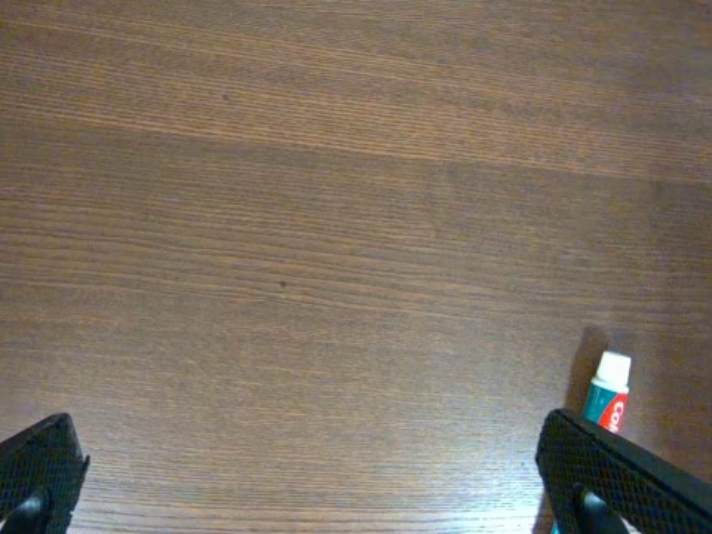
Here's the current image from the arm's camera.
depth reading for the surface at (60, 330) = 11.7 inches.
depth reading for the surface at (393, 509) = 13.0 inches.
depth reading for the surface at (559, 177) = 13.3 inches.
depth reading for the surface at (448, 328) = 13.1 inches.
